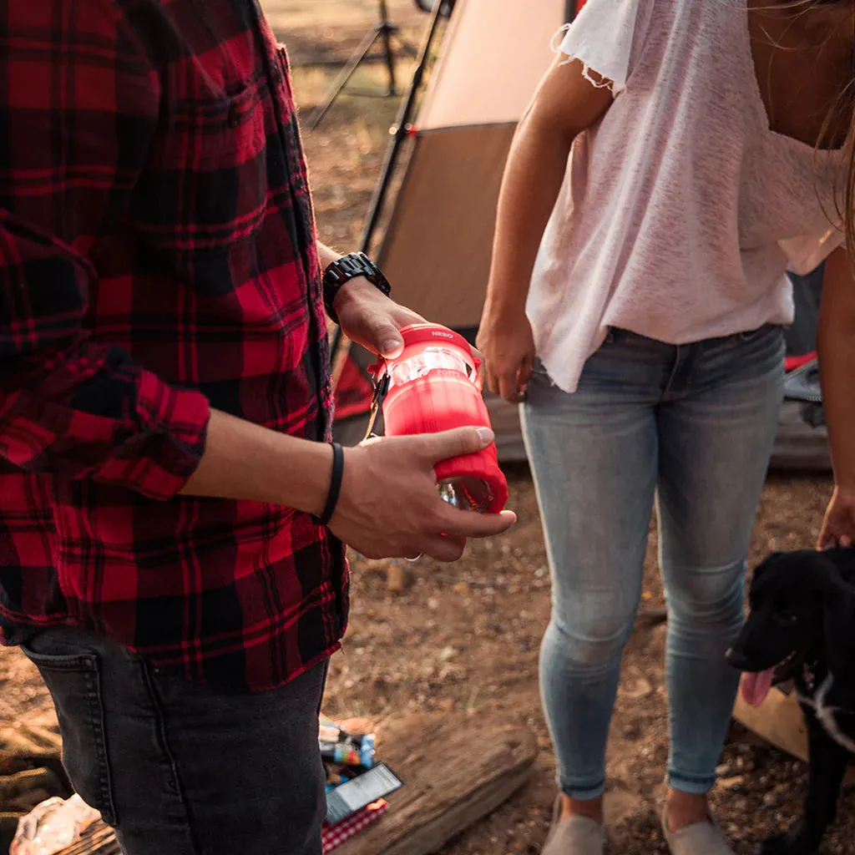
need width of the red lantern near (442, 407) 0.09 m
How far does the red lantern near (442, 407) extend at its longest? 0.18 m
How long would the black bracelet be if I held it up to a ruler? 0.07 m
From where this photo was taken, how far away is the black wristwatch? 1.54 m
